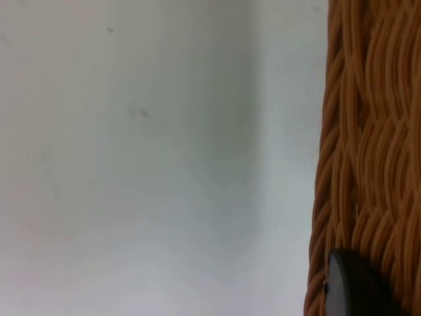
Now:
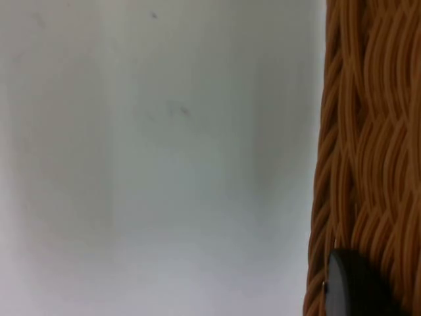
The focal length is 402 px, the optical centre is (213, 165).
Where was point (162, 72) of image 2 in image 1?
[119, 78]
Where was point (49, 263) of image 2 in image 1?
[26, 256]
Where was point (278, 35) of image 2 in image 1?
[225, 39]
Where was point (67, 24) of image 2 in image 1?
[28, 40]
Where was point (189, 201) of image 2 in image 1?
[155, 194]
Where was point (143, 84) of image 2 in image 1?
[103, 90]
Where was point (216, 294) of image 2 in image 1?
[188, 279]
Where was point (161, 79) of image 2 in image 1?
[119, 84]
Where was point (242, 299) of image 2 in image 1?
[213, 283]
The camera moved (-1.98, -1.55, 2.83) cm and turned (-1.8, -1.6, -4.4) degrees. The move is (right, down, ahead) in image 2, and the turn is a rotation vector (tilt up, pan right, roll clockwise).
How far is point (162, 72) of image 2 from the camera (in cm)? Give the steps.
In image 1: (119, 78)
Lens distortion: small
Without the rotation = (119, 78) rotated by (1.8, 1.6, 4.4) degrees = (138, 59)
Shift in x = 138 - 162 = -24 px
Pixels from centre = 138 - 213 = -75 px
Depth = (focal length × move right - pixels from centre × move ahead) / shift = (402 × (-1.98) - (-75) × 2.83) / (-24) = (-795.96 - (-212.25)) / (-24) = -583.71 / (-24) = 24.3 cm
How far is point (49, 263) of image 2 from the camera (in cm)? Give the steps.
In image 1: (26, 256)
Lens distortion: small
Without the rotation = (26, 256) rotated by (1.8, 1.6, 4.4) degrees = (35, 228)
Shift in y = 228 - 263 = -35 px
Pixels from centre = 228 - 165 = 63 px
Depth = (focal length × move down - pixels from centre × move ahead) / shift = (402 × (-1.55) - 63 × 2.83) / (-35) = (-623.1 - 178.29) / (-35) = -801.39 / (-35) = 22.9 cm
